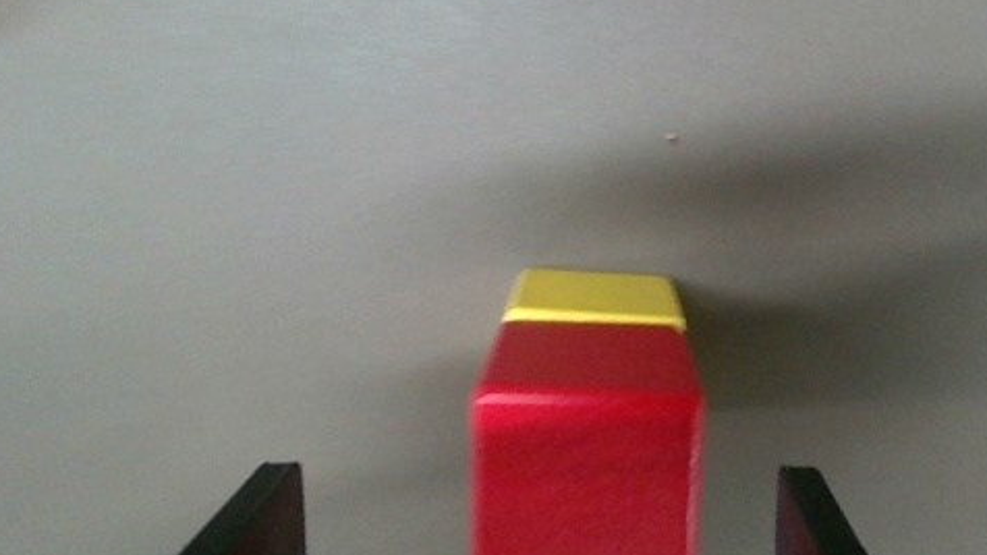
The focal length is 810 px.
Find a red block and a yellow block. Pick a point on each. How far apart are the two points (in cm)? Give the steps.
Red block: at (589, 483), depth: about 17.9 cm
Yellow block: at (594, 299), depth: about 23.6 cm
Gap across the image: about 3.3 cm
Depth gap = 23.6 - 17.9 = 5.7 cm
Total distance = sqrt(gap across the image^2 + depth gap^2) = sqrt(3.3^2 + 5.7^2) = 6.6 cm
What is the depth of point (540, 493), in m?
0.179
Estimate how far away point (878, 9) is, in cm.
25.1
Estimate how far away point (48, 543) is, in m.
0.279
